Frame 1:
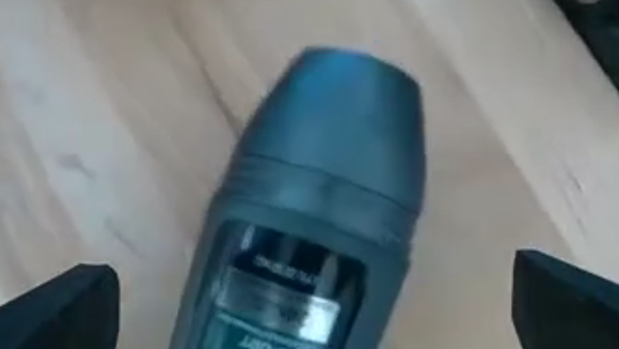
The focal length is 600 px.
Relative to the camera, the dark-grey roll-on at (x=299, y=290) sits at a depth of 5in.
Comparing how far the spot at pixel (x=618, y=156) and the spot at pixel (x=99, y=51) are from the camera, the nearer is the spot at pixel (x=99, y=51).
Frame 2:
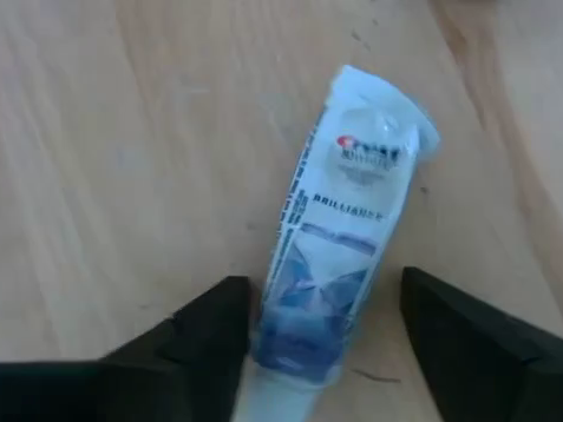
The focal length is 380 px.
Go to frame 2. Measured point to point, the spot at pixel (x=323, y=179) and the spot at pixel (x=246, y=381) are 2in apart.
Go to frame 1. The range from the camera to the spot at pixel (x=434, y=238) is 7in.
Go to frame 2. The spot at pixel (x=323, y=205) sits 4in from the camera.
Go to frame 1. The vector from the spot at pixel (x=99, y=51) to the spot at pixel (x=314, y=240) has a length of 3in.
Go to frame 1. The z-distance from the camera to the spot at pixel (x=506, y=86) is 7in.
